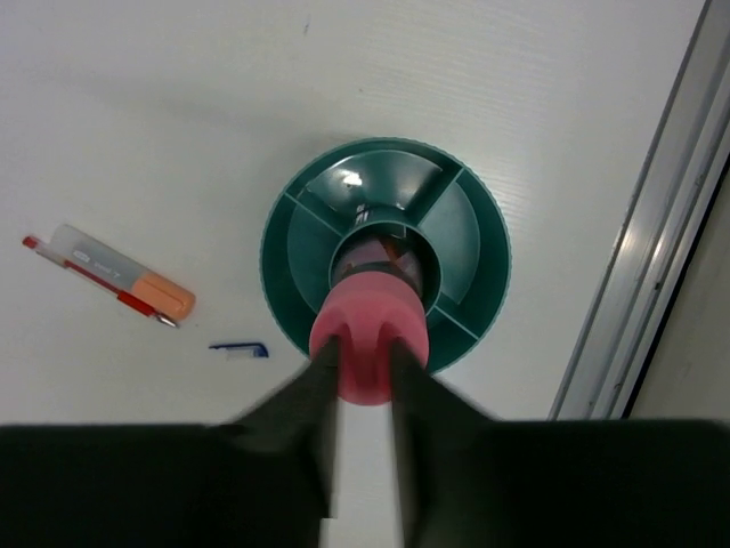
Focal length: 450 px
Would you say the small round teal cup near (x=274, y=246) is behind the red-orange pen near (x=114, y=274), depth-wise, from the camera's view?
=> no
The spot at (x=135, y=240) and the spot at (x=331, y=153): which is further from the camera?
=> spot at (x=135, y=240)
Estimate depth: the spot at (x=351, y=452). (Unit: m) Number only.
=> 0.405
